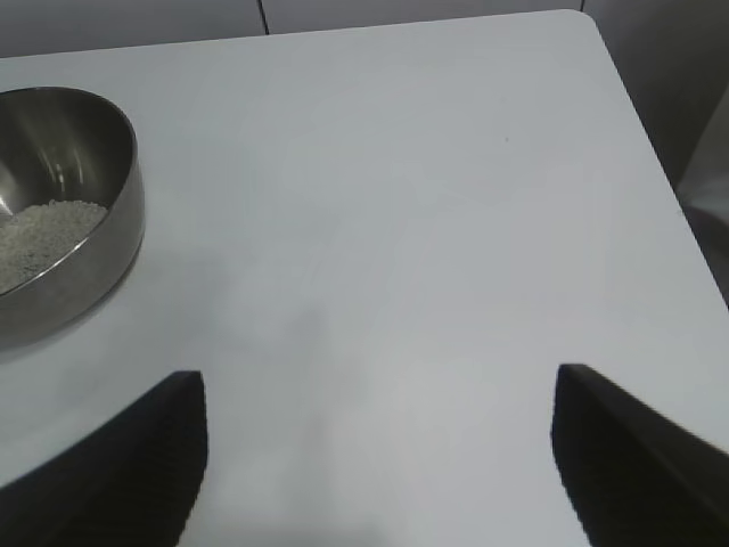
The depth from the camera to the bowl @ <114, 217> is 0.376 m.
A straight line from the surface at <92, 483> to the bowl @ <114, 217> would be 0.328 m long.
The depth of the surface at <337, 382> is 0.371 m.
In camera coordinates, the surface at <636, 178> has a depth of 0.481 m.
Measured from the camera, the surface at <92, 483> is 0.078 m away.
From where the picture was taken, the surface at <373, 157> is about 0.514 m away.
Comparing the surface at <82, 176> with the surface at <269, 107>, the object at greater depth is the surface at <269, 107>.
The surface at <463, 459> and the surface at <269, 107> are 0.380 m apart.
